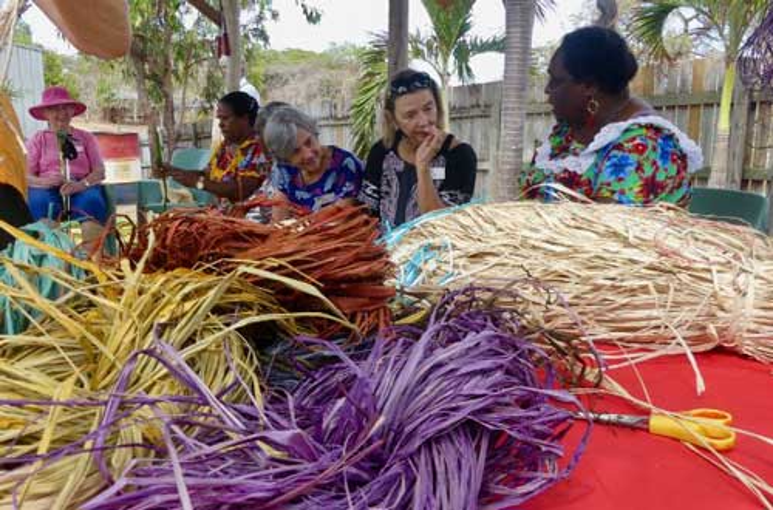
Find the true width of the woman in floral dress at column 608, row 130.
Approximately 47cm.
